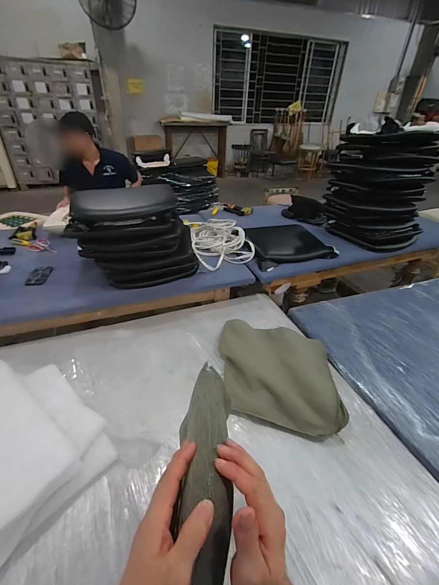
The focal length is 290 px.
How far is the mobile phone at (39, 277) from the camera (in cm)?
143.0
